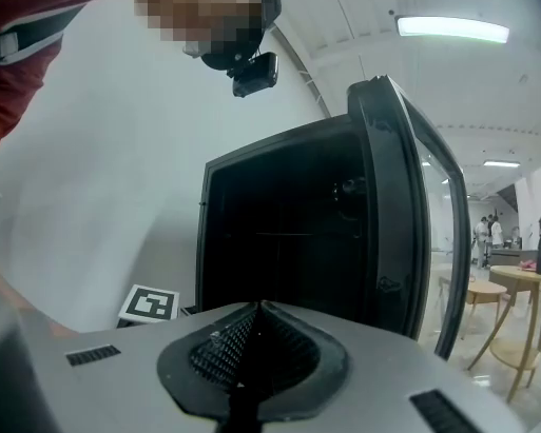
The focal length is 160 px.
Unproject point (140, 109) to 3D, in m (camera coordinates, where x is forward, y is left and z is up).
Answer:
(0.367, 0.416, 0.358)

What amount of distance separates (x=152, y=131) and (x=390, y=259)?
2.193 feet

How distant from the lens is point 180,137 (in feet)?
1.64

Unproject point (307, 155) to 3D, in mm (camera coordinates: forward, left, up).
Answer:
(295, -72, 118)

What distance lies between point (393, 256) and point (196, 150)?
0.66m

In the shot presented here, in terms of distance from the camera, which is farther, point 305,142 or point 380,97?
point 305,142

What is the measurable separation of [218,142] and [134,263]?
1.912 feet

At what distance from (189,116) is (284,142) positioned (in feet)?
1.64

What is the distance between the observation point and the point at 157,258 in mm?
404

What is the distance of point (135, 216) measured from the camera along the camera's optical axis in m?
0.36

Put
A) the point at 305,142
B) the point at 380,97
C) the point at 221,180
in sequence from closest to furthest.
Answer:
the point at 380,97 < the point at 305,142 < the point at 221,180

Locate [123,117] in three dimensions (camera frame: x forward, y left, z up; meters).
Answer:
(0.323, 0.436, 0.306)

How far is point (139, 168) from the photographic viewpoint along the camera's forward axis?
0.38 meters

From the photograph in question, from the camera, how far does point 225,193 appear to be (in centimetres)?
42.4

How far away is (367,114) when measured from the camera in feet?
0.58

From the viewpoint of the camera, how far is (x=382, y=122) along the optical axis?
166 mm

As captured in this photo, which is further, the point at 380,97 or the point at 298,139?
the point at 298,139

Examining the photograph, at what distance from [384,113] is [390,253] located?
6.85 inches

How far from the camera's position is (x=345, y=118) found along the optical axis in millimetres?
227

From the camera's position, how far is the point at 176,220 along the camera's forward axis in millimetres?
473

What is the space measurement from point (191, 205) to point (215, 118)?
0.44m

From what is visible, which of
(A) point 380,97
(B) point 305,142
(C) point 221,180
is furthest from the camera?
(C) point 221,180
